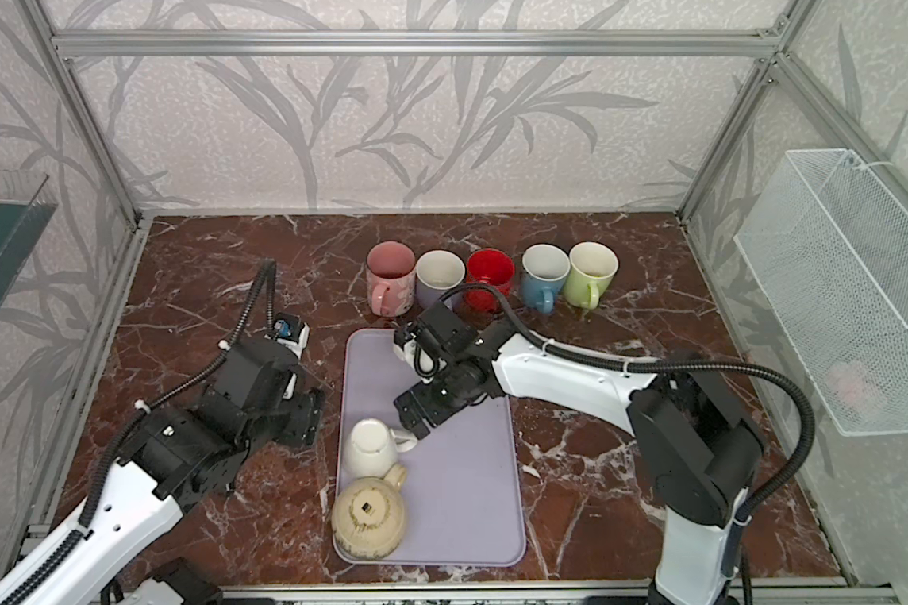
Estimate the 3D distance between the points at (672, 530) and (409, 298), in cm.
56.3
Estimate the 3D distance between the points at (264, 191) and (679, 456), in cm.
96.4
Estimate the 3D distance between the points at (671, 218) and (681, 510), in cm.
86.8
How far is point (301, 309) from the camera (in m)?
1.09
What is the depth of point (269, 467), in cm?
89.4
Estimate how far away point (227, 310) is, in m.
1.09
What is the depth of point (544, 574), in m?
0.80
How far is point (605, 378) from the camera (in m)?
0.55
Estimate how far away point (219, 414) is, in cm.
55.4
